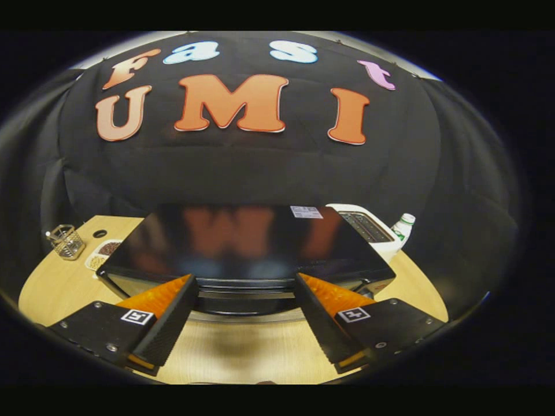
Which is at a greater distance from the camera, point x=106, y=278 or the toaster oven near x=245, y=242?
The toaster oven near x=245, y=242.
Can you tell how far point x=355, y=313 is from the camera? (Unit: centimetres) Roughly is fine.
8 centimetres.
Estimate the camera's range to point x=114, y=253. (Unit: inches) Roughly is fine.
6 inches.
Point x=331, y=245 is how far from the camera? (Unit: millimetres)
260 millimetres.
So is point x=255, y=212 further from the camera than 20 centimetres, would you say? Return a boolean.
True
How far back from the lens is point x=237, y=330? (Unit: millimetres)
263 millimetres.
